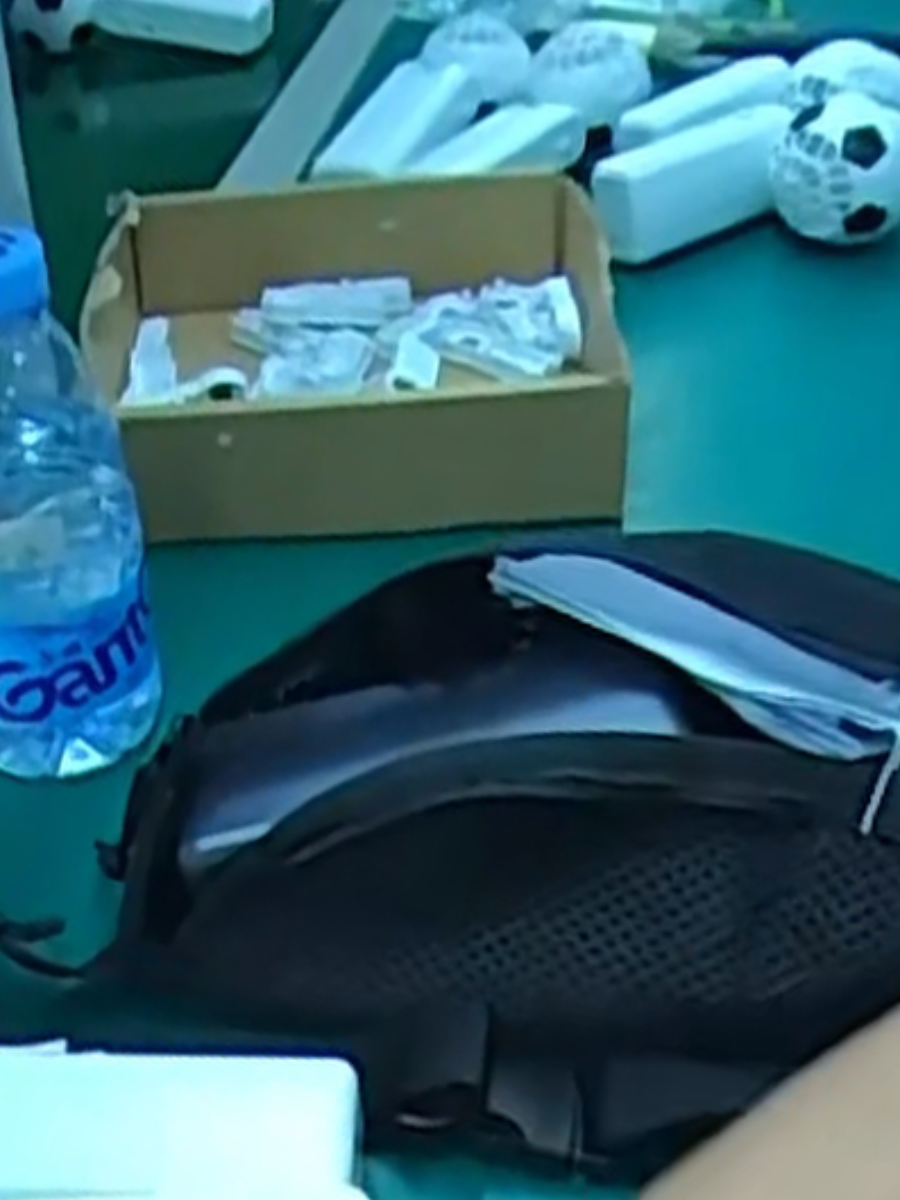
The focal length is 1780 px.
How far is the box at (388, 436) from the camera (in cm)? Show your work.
Endpoints: (92, 374), (625, 342)
Actual size ≈ 21.1 cm
Size in the image = √((625 − 92)² + (374 − 342)²) = 534 px
Distance from the camera = focal length × actual size ÷ size in the image = 1780 × 21.1 ÷ 534 = 70.3 cm
